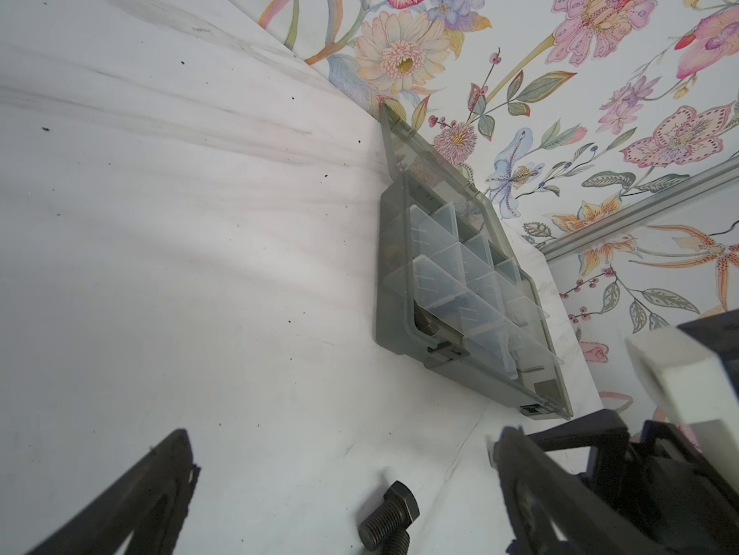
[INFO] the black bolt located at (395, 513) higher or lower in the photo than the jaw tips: Lower
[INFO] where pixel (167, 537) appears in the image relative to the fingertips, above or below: Below
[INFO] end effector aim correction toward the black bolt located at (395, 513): Right by 3.2 cm and down by 13.8 cm
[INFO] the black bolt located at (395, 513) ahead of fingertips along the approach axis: 5.3 cm
